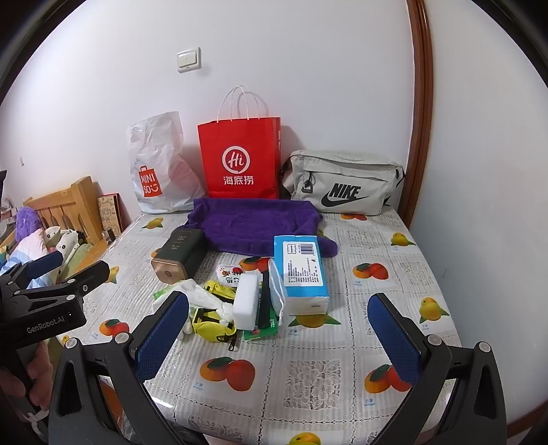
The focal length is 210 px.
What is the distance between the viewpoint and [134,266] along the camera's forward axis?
0.435 meters

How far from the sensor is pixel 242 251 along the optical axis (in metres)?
0.472

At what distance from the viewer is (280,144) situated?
2.202ft

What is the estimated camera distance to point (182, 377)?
0.239 metres

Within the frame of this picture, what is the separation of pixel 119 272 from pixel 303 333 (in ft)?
1.493

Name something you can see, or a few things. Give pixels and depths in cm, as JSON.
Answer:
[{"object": "yellow pouch", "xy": [209, 322], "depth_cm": 29.3}, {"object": "purple towel", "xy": [255, 224], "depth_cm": 57.5}, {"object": "white sponge block", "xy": [247, 300], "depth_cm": 29.4}, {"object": "dark tea tin", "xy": [180, 253], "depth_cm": 38.6}, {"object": "blue tissue pack", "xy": [301, 270], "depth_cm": 35.4}]

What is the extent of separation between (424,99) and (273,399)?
2.929 feet

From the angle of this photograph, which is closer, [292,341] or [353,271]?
[292,341]

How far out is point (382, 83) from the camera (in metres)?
0.515

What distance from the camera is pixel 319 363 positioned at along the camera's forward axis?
0.267 m

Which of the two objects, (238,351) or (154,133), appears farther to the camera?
(154,133)

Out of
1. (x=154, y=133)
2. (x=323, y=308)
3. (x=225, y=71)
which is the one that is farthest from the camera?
(x=225, y=71)

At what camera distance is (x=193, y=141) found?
2.203 ft

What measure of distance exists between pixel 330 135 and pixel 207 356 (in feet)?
2.290

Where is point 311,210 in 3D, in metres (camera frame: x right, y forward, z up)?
(0.087, 0.561, 0.061)

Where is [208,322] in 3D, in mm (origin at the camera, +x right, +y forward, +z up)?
(-109, 292, -139)

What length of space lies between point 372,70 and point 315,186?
46.6cm

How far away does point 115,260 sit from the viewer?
1.472 feet
